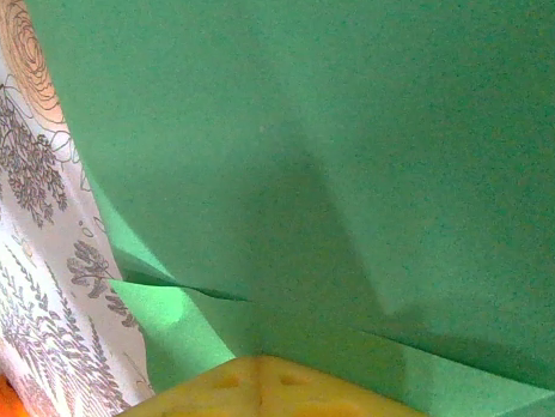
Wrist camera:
camera depth of the point at <333, 236> - 68 mm
farther from lens, the point at <325, 211> or the point at <102, 98> - the point at <102, 98>
3D distance between the point at <357, 82> and the point at <446, 88> - 11 mm
line length the point at <388, 363> to the point at <325, 211> - 25 mm
the point at <446, 88> distance to camera - 50 mm
dist the point at <333, 236> to the point at <102, 98> - 58 mm
depth to the point at <357, 82> - 57 mm
